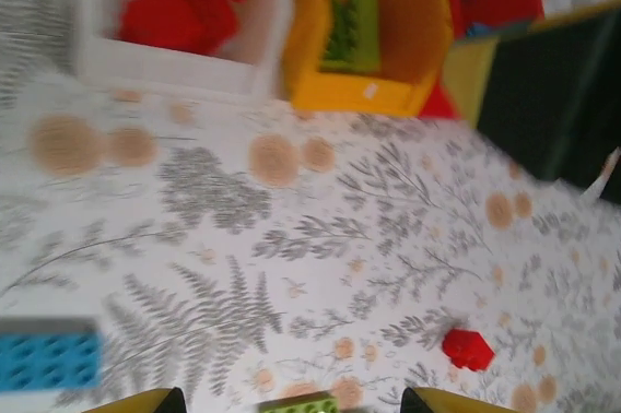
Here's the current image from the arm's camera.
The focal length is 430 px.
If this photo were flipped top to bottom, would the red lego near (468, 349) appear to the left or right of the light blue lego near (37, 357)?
Right.
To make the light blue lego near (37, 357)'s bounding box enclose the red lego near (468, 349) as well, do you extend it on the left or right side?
Right.
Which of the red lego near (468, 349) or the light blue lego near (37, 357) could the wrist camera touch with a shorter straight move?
The light blue lego.
